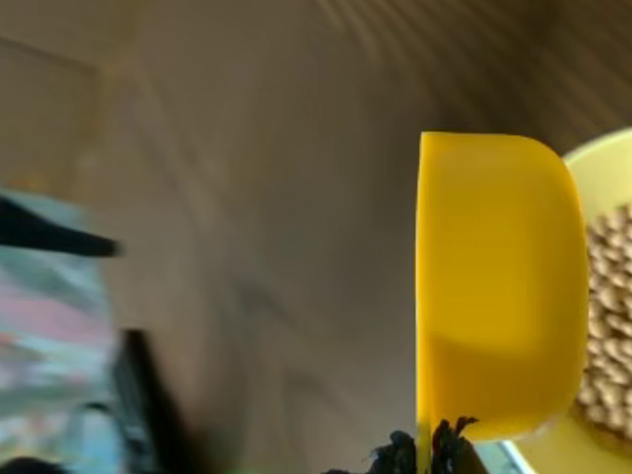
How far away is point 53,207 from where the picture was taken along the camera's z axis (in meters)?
0.96

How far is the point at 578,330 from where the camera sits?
0.11 metres

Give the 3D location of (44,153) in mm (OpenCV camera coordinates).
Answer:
(-368, -113, 911)

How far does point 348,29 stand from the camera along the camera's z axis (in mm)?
443

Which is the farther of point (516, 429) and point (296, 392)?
point (296, 392)

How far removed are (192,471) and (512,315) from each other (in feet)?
1.66

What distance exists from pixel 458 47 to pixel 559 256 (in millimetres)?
266

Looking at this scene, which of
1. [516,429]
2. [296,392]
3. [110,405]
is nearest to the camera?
[516,429]

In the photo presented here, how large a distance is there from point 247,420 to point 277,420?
0.04 metres

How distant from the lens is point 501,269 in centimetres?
11.0

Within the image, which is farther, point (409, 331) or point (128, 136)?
point (128, 136)

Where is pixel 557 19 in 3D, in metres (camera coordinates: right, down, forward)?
(0.121, -0.109, 0.296)

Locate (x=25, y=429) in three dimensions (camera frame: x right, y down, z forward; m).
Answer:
(-0.536, 0.363, 1.207)

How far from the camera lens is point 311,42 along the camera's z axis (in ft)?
1.57

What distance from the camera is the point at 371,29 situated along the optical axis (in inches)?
16.53

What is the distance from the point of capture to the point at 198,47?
651 millimetres

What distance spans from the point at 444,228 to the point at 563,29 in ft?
0.74

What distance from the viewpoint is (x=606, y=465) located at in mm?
188

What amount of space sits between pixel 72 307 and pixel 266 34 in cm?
73.5

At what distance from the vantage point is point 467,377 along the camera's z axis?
106 millimetres

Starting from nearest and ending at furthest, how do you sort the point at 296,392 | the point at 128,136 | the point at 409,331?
1. the point at 409,331
2. the point at 296,392
3. the point at 128,136

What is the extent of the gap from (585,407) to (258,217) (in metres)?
0.35

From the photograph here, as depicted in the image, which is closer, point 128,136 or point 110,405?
point 110,405
